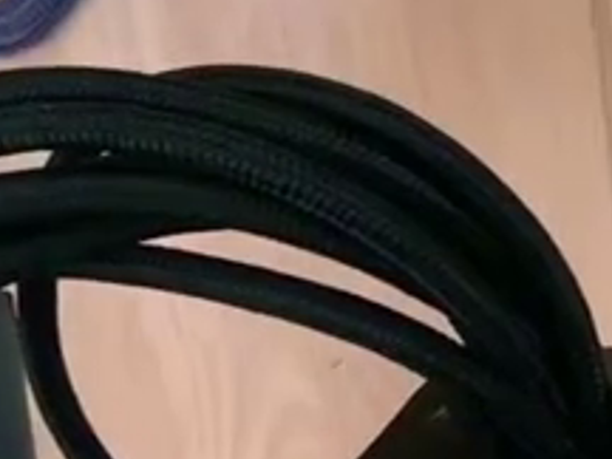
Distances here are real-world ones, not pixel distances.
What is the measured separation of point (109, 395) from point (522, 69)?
0.156 meters

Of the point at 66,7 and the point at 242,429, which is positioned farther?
the point at 242,429

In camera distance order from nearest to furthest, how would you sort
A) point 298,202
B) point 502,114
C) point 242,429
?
point 298,202, point 502,114, point 242,429

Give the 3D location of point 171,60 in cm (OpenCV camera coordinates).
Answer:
(-3.4, -4.5, 25.2)

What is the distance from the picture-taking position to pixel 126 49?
25.3 cm

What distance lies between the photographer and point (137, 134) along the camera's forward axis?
8.8 cm

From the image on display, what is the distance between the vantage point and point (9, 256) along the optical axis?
9.3 cm

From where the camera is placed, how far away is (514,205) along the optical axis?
87mm

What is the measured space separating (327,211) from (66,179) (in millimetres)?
24

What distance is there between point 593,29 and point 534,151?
0.036 m

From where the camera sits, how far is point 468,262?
0.288ft

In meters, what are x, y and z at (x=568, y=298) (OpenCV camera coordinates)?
(0.026, 0.007, 0.088)

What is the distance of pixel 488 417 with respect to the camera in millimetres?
82

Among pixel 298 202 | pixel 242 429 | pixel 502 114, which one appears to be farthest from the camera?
pixel 242 429

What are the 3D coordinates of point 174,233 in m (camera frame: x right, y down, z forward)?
(-0.012, 0.000, 0.092)

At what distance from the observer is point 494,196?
87mm

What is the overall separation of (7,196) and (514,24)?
0.170 m

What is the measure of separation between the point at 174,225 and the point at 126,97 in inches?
0.50

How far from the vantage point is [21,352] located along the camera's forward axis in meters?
0.109

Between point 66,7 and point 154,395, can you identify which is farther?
point 154,395

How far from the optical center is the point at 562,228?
0.808ft
